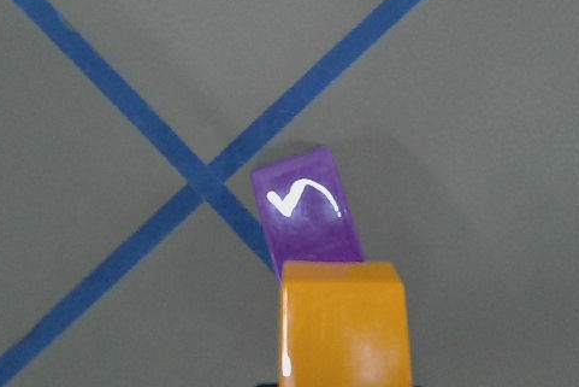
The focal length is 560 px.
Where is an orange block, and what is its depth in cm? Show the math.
Pixel: (343, 310)
Edge pixels: (279, 333), (407, 333)
Apparent size = 407 - 279 = 128 px
Actual size ≈ 3.1 cm
Distance = focal length × actual size / apparent size = 560 × 3.1 / 128 = 13.6 cm
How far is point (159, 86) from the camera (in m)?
0.221
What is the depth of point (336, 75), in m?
0.220
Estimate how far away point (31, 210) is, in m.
0.222
